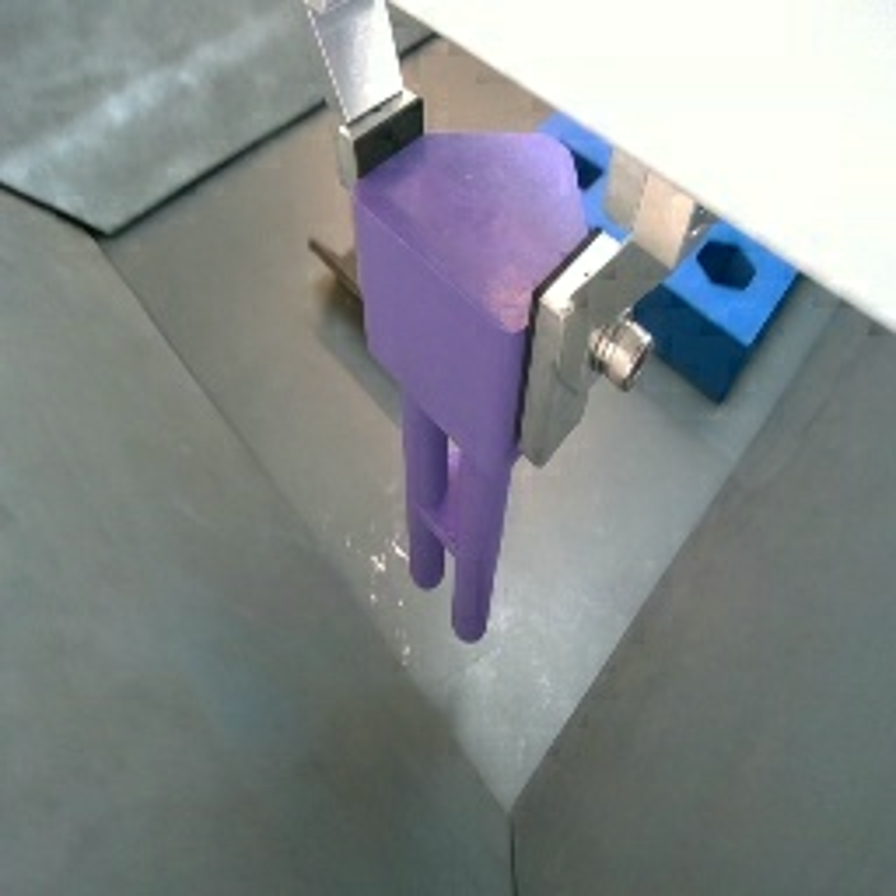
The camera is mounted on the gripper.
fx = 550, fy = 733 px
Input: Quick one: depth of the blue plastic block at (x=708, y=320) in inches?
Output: 15.1
